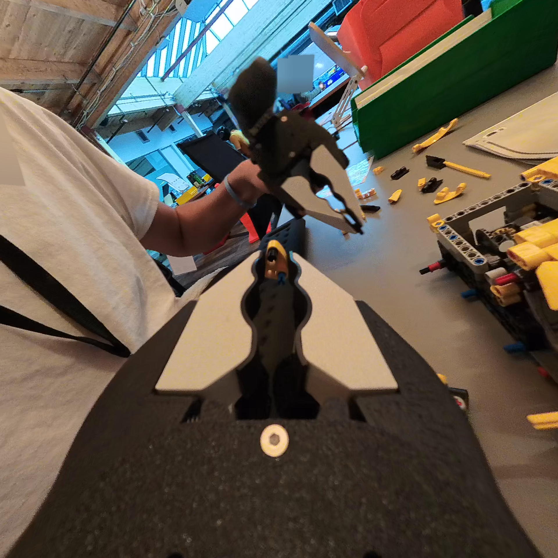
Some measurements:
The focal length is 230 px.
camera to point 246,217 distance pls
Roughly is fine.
approx. 2.46 metres
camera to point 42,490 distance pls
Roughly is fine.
approx. 0.17 metres
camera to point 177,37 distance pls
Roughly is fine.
approx. 4.76 metres
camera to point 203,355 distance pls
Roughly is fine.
approx. 0.07 metres
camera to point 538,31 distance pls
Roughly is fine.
approx. 0.33 metres
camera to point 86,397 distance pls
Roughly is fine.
approx. 0.21 metres
